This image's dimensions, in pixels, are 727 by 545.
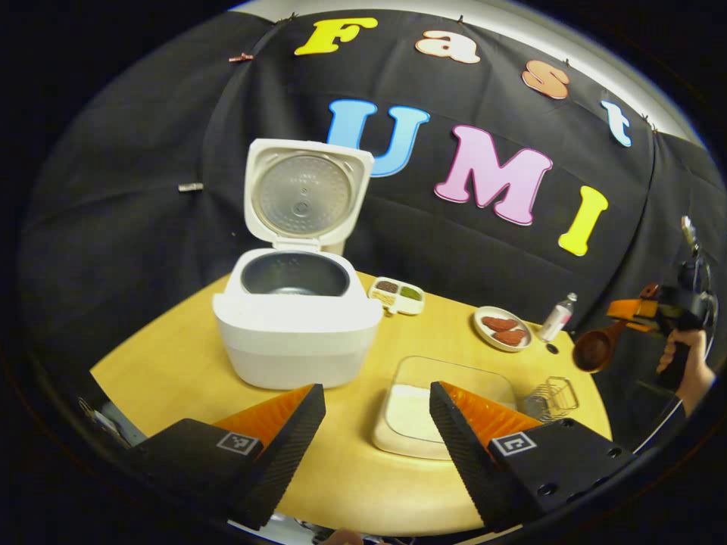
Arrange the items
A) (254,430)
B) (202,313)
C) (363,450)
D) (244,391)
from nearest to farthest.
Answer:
(254,430) → (363,450) → (244,391) → (202,313)

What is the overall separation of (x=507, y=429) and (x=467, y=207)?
75.6 centimetres

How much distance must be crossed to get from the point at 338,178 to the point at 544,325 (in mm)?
776

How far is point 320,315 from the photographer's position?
0.956 ft

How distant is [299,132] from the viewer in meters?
0.713

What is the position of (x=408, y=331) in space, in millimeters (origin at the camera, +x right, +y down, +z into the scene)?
(111, 166, 578)

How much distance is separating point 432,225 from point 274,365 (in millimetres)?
662

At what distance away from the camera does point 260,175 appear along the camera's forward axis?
1.319ft

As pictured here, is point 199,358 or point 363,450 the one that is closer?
point 363,450

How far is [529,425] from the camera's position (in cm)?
7.0

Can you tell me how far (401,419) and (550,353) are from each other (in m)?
0.584

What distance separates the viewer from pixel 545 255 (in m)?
0.690

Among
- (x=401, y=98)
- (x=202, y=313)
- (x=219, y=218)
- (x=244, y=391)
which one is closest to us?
(x=244, y=391)

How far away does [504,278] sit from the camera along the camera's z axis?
0.769m

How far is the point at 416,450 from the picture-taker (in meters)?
0.228

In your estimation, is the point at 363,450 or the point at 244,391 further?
the point at 244,391

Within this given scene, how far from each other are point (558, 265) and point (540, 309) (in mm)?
220

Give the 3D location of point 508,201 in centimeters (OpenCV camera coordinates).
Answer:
(46.7, -26.5, 65.5)

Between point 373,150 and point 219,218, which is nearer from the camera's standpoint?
point 373,150

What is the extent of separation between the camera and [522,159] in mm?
575

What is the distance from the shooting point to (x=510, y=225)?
688mm

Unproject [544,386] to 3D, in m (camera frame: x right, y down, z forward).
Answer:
(0.357, 0.256, 0.328)

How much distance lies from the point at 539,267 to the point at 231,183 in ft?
4.037
